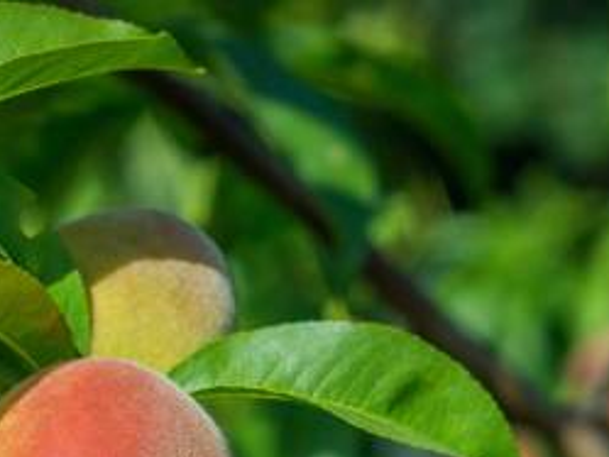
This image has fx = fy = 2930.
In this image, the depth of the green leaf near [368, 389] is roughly 22.3 inches.
